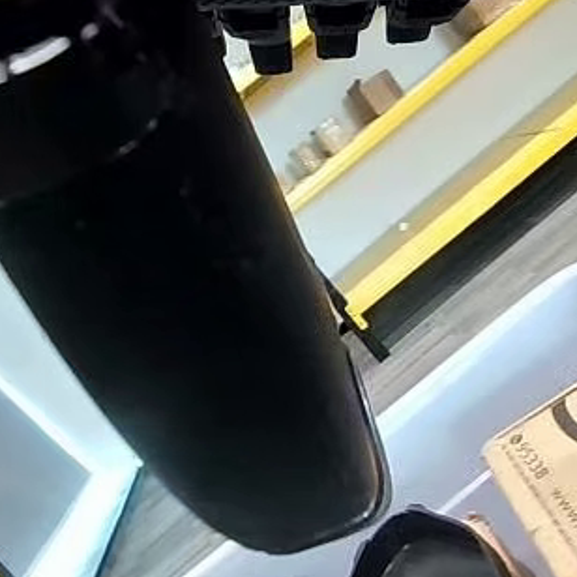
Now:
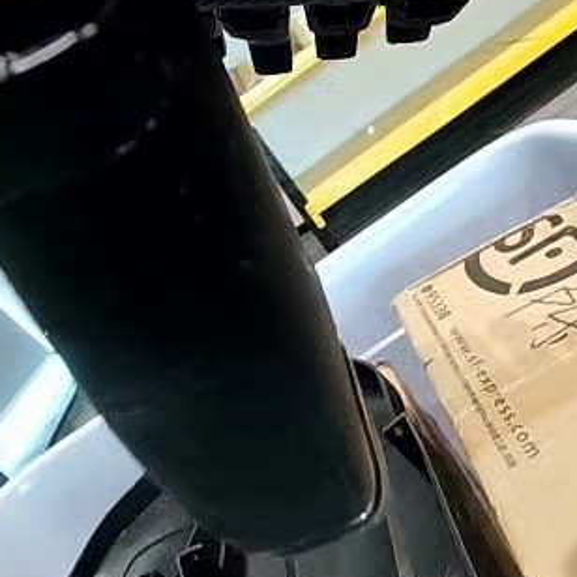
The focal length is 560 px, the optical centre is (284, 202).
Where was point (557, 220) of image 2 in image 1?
out of view
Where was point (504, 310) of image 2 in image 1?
out of view
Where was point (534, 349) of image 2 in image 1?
out of view
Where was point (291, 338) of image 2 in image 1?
on the gripper
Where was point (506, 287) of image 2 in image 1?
out of view
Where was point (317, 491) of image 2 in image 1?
on the gripper
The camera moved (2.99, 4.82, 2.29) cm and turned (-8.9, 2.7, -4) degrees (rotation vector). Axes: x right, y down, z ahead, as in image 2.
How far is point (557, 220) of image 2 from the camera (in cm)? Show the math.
Match in image 1: out of view, so can't triangulate
Depth by eye: about 34.4 cm
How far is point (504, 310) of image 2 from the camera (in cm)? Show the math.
Match in image 1: out of view, so can't triangulate
Depth by eye: about 30.5 cm
